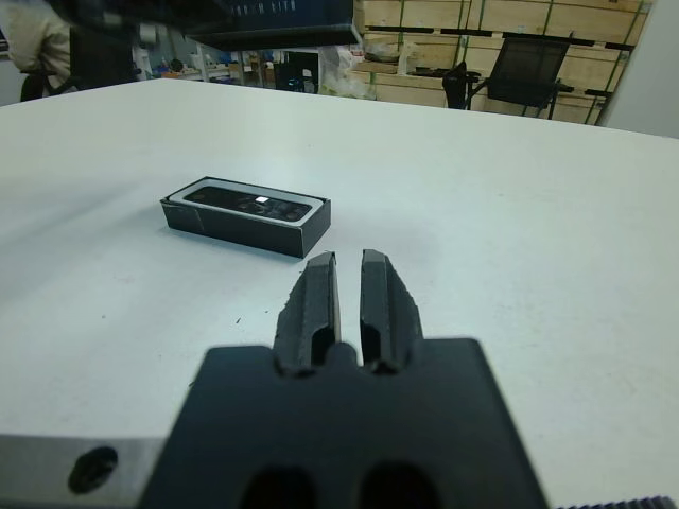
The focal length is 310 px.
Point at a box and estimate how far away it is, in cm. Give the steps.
Location: (258, 216)
Opposite edges: (163, 198), (324, 230)
Size in pixels = sqrt((324 - 163)^2 + (230 - 198)^2) = 164 px
True size ≈ 11.7 cm
Depth = focal length * true size / size in pixels = 310 * 11.7 / 164 = 22.1 cm
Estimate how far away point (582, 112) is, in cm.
210.8
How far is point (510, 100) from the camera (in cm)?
199.0
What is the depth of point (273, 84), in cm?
331.9
